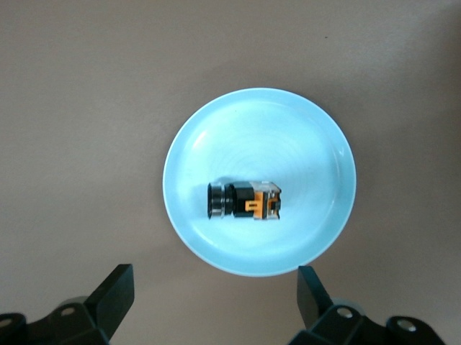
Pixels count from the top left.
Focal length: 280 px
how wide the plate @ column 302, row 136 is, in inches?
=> approx. 7.3 inches
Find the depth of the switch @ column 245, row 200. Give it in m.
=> approx. 0.249 metres
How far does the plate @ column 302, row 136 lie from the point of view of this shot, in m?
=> approx. 0.272 metres
